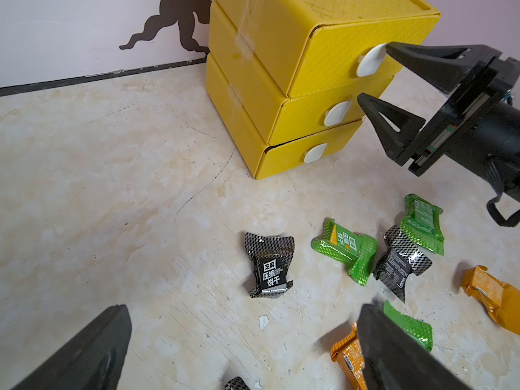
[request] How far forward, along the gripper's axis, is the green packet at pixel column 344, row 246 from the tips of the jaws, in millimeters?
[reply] Around 196 millimeters forward.
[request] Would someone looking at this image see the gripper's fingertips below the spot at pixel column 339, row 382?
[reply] No.
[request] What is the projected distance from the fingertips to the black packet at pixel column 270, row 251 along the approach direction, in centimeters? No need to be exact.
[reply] It's 19 centimeters.
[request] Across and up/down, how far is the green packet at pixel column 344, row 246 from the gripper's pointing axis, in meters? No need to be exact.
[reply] Move the gripper 0.14 meters right and 0.14 meters down.
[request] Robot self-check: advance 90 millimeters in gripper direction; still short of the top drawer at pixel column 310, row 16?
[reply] yes
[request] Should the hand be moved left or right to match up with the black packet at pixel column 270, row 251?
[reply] Should be right.
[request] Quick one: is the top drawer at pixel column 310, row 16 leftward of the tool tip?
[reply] no
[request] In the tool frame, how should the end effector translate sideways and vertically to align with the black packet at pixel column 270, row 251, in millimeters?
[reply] The sideways and vertical offset from the gripper's axis to the black packet at pixel column 270, row 251 is 43 millimeters right and 137 millimeters down.
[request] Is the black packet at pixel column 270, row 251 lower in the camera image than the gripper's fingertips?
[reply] No.
